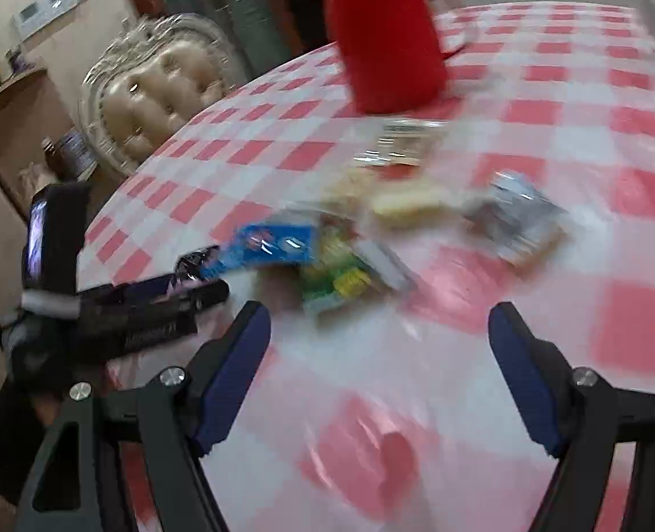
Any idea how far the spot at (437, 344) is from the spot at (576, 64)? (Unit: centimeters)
My estimate is 41.3cm.
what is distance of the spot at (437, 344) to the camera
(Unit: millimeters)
Looks like 179mm.
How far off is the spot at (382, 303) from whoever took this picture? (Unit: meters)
Approximately 0.213m.
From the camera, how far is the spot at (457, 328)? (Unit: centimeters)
It's about 18.0cm away.
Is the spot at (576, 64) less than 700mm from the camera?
Yes.
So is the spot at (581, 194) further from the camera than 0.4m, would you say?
No.
